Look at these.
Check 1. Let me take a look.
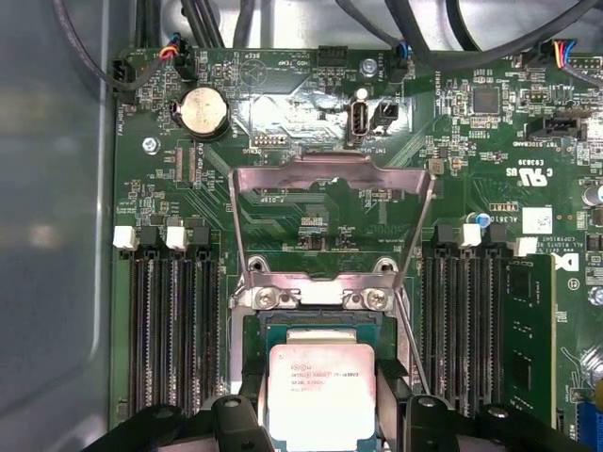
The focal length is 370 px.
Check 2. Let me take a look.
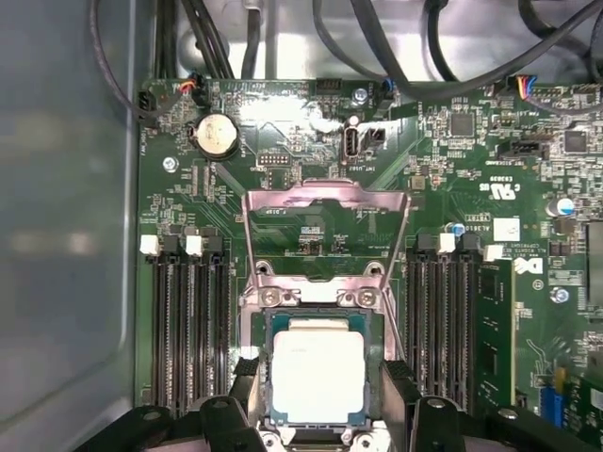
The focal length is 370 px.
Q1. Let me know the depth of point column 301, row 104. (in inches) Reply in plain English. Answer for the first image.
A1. From the lens, point column 301, row 104 is about 6.5 inches away.

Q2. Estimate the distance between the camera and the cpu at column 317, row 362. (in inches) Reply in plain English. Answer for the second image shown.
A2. The camera sees the cpu at column 317, row 362 at a depth of 7.0 inches.

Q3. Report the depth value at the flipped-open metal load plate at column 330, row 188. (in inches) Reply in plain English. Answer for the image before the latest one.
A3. The photo places the flipped-open metal load plate at column 330, row 188 at a depth of 6.4 inches.

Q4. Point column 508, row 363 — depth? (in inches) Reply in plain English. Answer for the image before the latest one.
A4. The distance from the camera to point column 508, row 363 is 6.0 inches.

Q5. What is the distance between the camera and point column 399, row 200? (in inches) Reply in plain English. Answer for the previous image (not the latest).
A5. In camera coordinates, point column 399, row 200 has a depth of 6.4 inches.

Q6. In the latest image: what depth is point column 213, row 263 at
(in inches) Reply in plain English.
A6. Point column 213, row 263 lies at roughly 7.0 inches from the camera.

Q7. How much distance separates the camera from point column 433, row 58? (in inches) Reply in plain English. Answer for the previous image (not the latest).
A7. Seen from the camera, point column 433, row 58 lies at a depth of 5.8 inches.

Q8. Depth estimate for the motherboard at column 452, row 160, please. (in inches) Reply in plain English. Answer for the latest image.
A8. The motherboard at column 452, row 160 sits 7.4 inches from the camera.

